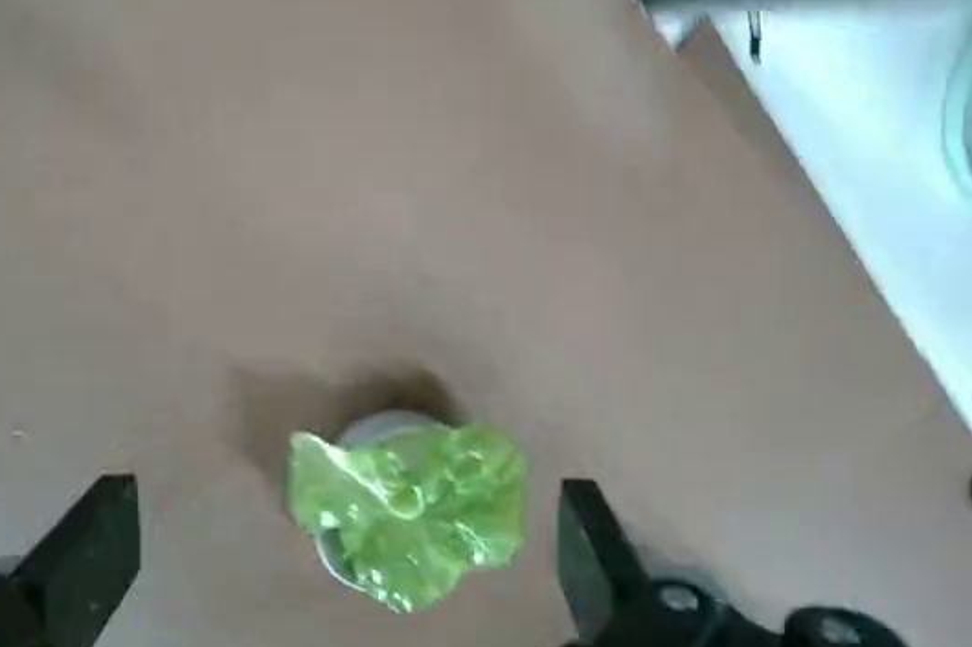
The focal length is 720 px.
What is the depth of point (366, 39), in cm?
39.7
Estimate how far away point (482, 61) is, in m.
0.422
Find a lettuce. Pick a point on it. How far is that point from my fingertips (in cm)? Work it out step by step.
Where the fingertips would meet: at (353, 488), depth ≈ 15.6 cm
Lettuce: at (406, 513), depth ≈ 41.0 cm
Ahead = object depth − fingertip depth = 41.0 − 15.6 = 25.4 cm
Right of the fingertips ≈ 1.8 cm
Down from the fingertips ≈ 9.8 cm
Distance = √(ahead² + right² + down²) = √(25.4² + 1.8² + 9.8²) = 27.3 cm
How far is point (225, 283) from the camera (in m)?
0.409
